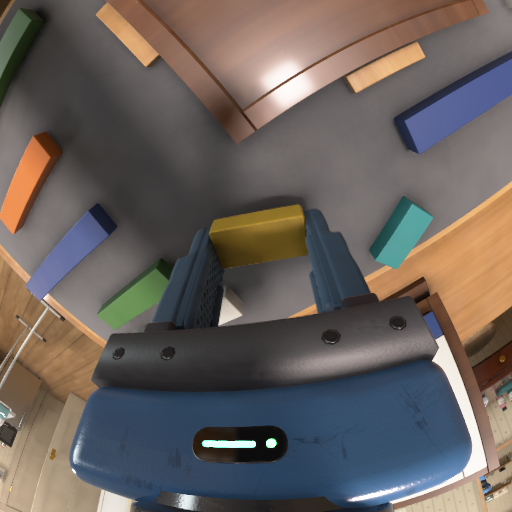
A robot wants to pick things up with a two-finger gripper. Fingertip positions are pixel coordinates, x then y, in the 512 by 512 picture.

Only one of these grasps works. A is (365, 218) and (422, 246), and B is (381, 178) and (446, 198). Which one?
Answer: A

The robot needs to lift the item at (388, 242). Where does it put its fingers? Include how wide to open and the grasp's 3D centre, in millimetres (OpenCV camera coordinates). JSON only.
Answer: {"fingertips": [[364, 219], [423, 242]], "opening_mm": 63, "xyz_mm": [108, -18, 178]}

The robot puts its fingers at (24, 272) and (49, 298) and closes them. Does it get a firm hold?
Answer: No

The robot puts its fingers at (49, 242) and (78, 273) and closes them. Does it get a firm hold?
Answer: Yes

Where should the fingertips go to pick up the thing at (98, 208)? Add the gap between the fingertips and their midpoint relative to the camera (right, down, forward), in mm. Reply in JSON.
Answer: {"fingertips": [[47, 239], [80, 276]], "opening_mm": 48, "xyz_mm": [-179, 2, 195]}

